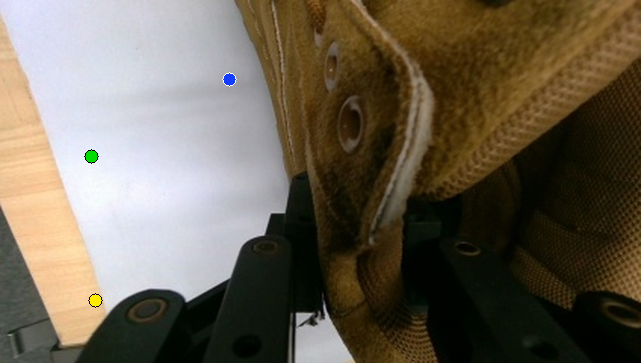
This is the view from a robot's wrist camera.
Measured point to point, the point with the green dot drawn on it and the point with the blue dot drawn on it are eighty-six millimetres apart.
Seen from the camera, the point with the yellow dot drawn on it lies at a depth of two hundred eleven millimetres.
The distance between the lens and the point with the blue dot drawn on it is one hundred eighty millimetres.
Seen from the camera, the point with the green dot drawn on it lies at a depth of one hundred seventy-eight millimetres.
